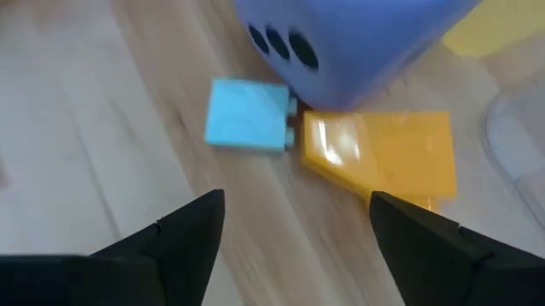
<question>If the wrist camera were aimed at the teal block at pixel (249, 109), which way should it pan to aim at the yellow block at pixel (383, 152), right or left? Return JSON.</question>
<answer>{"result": "right"}</answer>
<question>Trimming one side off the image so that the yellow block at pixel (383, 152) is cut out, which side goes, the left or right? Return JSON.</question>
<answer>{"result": "right"}</answer>
